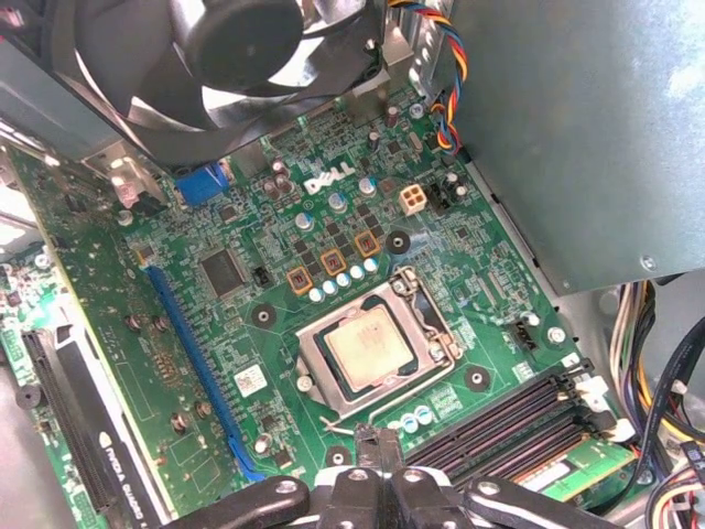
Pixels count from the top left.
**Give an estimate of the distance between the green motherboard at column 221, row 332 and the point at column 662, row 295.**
That's roughly 224 millimetres.

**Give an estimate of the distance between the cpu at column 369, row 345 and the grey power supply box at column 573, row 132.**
That's roughly 120 millimetres.

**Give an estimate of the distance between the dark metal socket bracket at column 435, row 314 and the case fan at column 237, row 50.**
That's roughly 141 millimetres.

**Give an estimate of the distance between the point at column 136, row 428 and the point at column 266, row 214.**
That's roughly 118 millimetres.

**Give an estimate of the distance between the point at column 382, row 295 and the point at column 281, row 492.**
That's roughly 128 millimetres.

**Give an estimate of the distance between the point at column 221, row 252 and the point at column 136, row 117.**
That's roughly 87 millimetres.

